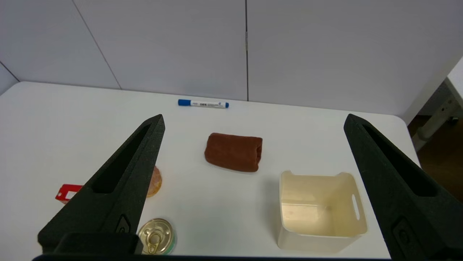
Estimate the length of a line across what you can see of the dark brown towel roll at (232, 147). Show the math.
Physical size ~ 7.4 cm
Edges: (231, 169), (234, 135)
Size in pixels = sqrt((234 - 231)**2 + (169 - 135)**2) = 34 px
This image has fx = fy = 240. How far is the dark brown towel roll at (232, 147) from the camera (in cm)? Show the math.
Distance = focal length * physical size / size in pixels = 240 * 7.4 / 34 = 52.2 cm
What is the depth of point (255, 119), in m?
0.62
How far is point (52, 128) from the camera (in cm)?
65.0
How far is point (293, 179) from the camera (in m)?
0.39
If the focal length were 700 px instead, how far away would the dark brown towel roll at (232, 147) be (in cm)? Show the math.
Distance = focal length * physical size / size in pixels = 700 * 7.4 / 34 = 152.4 cm
